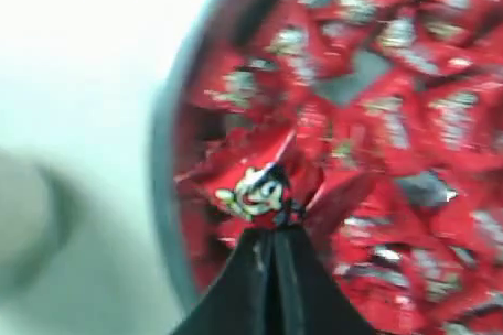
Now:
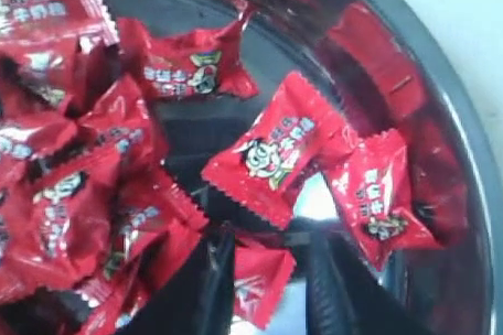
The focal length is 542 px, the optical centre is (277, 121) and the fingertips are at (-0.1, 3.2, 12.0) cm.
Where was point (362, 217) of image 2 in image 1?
out of view
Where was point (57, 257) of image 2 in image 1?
[456, 149]
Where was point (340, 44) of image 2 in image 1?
out of view
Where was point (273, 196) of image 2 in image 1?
out of view
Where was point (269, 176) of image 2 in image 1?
out of view
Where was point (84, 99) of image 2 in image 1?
[475, 37]
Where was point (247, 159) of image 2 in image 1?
out of view
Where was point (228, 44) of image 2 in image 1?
out of view
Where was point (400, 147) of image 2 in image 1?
out of view
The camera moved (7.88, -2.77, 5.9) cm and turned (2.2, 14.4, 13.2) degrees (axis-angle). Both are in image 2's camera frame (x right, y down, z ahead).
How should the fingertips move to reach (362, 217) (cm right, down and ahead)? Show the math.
Same point in image 1: out of view, so can't triangulate
Estimated depth ≈ 17.2 cm
Right of the camera = (x - centre x) * depth / focal length = (362 - 277) * 17.2 / 542 = 2.7 cm
Down from the camera = (y - centre y) * depth / focal length = (217 - 121) * 17.2 / 542 = 3.0 cm
From the fingertips = (right, down, depth) - fingertips = (2.7, 3.0, 17.2) - (-0.1, 3.2, 12.0) = (2.8, -0.2, 5.2) cm
Is that point where the fingertips would close? no
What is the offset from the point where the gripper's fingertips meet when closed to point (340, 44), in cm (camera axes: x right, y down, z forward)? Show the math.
Same point in image 1: out of view, so can't triangulate
Estimated depth ≈ 17.4 cm
Right of the camera = (x - centre x) * depth / focal length = (340 - 277) * 17.4 / 542 = 2.0 cm
Down from the camera = (y - centre y) * depth / focal length = (44 - 121) * 17.4 / 542 = -2.5 cm
From the fingertips = (right, down, depth) - fingertips = (2.0, -2.5, 17.4) - (-0.1, 3.2, 12.0) = (2.1, -5.7, 5.4) cm
Is that point where the fingertips would close? no
